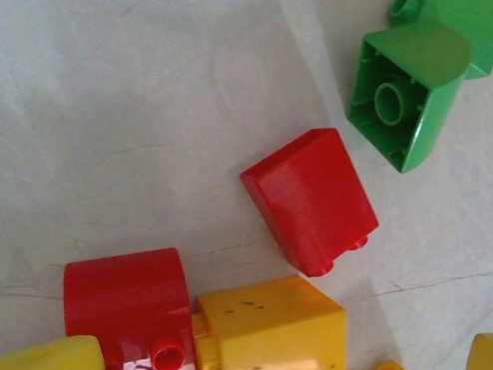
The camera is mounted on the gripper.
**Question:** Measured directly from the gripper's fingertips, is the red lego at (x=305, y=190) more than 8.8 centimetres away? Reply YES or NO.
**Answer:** NO

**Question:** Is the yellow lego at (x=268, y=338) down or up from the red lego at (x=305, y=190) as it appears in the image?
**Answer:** down

